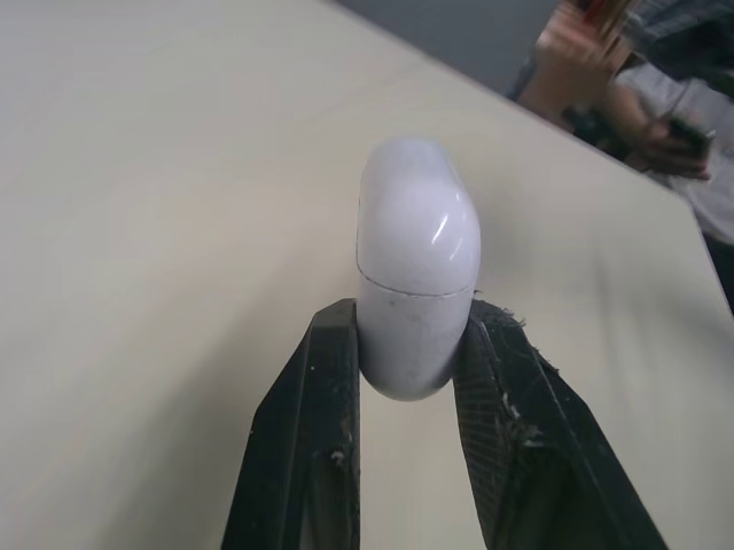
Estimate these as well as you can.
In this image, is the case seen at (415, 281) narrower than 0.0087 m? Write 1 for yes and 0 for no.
0
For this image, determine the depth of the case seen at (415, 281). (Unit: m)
~0.071 m
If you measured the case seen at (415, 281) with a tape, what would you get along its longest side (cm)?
~4.8 cm
